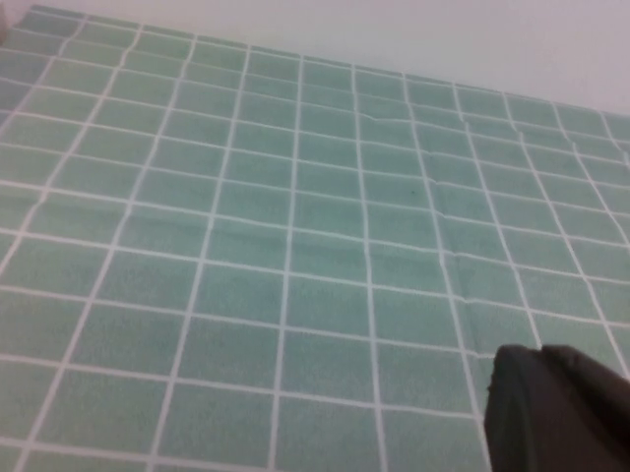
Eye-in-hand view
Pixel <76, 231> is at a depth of 34 cm.
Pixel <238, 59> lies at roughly 56 cm from the camera.
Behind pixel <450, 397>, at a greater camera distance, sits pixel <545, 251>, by 11 cm.
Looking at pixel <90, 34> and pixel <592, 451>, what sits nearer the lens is pixel <592, 451>.
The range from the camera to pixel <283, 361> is 30 cm.
